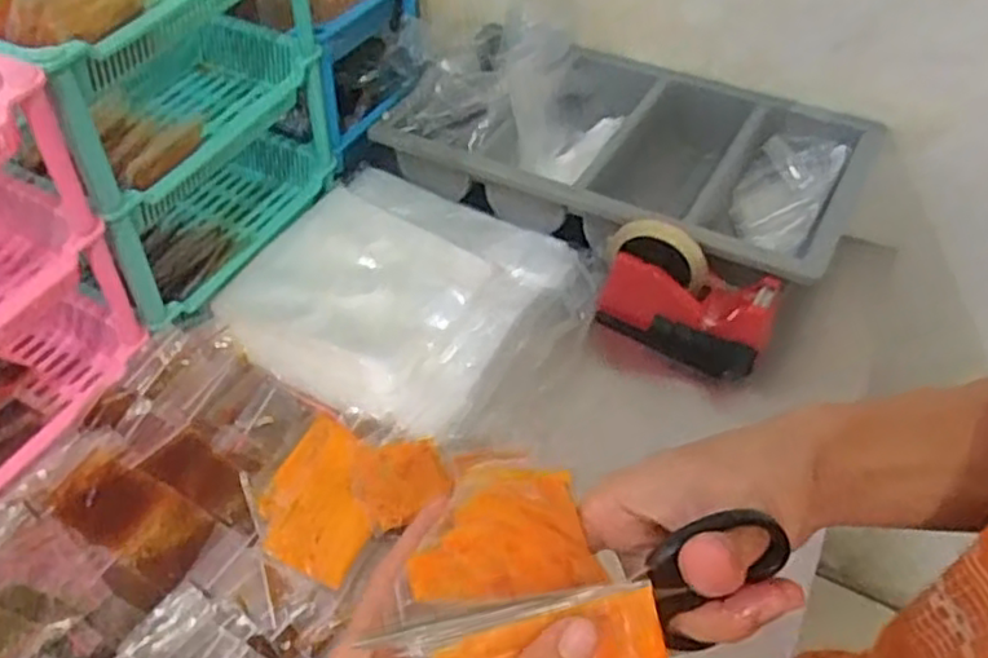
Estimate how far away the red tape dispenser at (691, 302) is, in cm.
78.2
